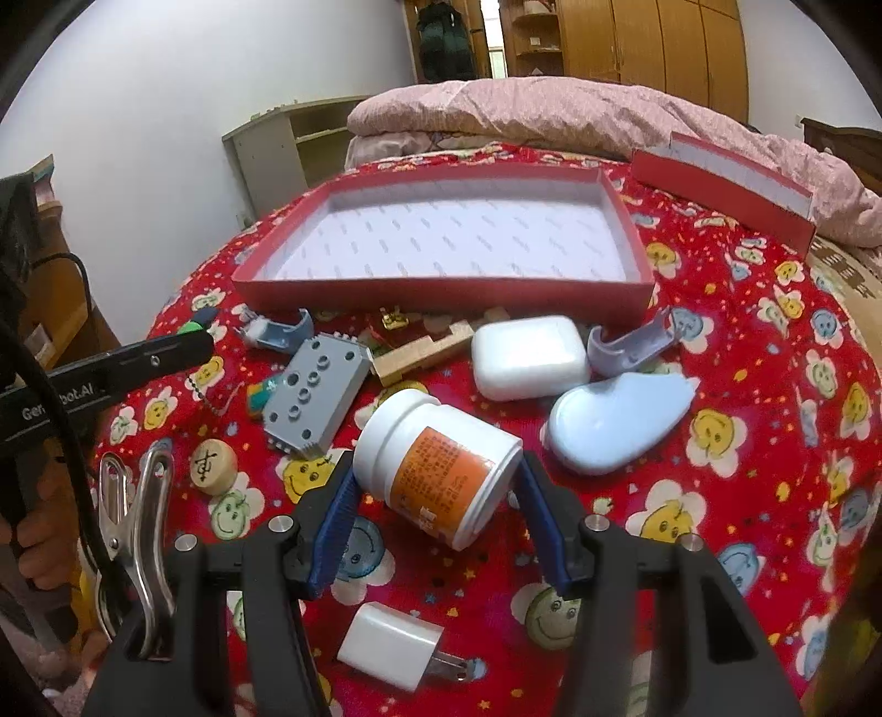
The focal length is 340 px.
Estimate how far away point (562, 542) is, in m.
0.068
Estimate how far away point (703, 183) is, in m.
0.277
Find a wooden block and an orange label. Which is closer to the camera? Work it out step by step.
Wooden block: pixel (424, 352), depth ≈ 16.9 cm
Orange label: pixel (436, 483), depth ≈ 8.8 cm
Compare the depths: 8.8 < 16.9
Answer: orange label
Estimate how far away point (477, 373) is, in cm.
15.2
